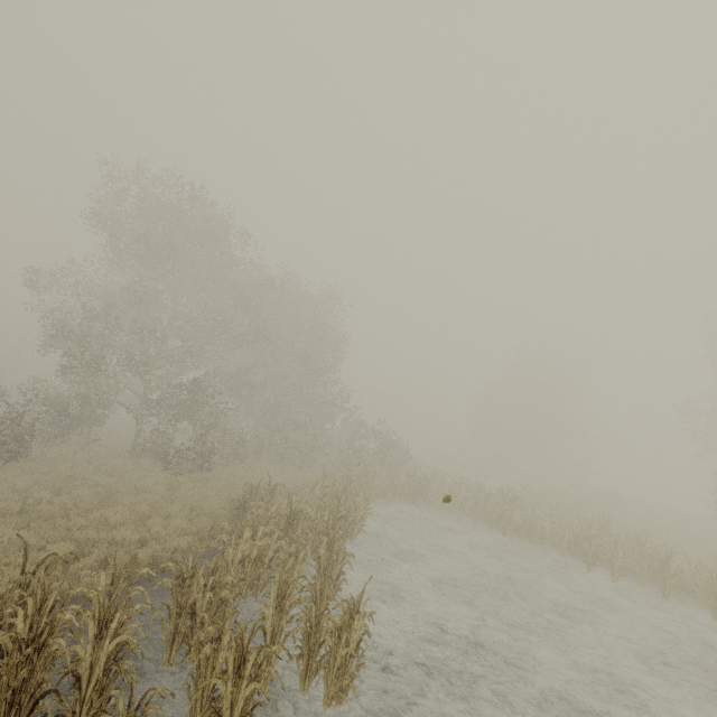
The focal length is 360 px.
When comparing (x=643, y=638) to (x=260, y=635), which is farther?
(x=643, y=638)

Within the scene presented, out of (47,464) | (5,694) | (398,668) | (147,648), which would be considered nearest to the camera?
(5,694)

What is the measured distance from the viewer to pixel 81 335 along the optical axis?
18.3 m

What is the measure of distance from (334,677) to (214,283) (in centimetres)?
2276

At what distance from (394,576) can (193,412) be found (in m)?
14.6

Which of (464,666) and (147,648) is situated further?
(464,666)

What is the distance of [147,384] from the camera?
21109 mm

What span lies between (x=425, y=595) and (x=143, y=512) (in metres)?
9.24

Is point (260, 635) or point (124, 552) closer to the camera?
point (260, 635)

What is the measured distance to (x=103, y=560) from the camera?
8.73 m

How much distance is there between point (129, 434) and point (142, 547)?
21.3 meters

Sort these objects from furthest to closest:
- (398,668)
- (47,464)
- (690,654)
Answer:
(47,464)
(690,654)
(398,668)

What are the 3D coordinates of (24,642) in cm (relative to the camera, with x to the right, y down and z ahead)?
(-390, 331, 418)

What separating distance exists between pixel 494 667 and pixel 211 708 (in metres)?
6.13

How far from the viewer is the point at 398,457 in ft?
92.1

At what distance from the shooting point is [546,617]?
32.9ft

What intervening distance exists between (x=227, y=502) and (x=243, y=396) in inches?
486

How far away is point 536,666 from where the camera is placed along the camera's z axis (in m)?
7.74

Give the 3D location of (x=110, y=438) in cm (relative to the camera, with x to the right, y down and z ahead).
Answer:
(-1717, 554, 2481)

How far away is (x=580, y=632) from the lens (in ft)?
31.2

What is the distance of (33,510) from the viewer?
433 inches

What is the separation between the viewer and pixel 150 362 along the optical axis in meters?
19.9
